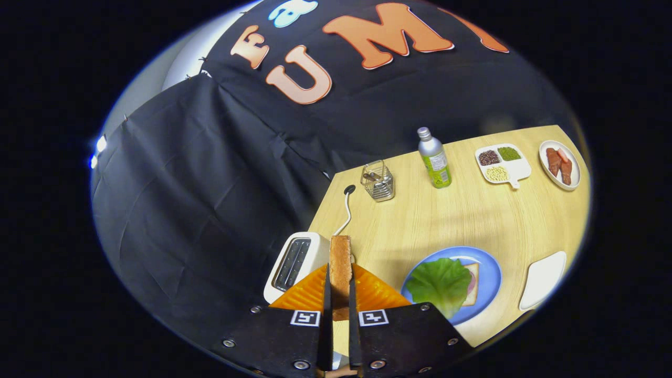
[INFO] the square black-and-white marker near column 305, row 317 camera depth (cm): 6.1
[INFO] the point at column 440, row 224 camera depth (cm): 36.5
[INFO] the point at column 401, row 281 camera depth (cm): 32.3
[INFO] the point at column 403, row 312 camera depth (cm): 6.3
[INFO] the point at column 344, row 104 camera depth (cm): 64.9
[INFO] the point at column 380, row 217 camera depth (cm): 50.6
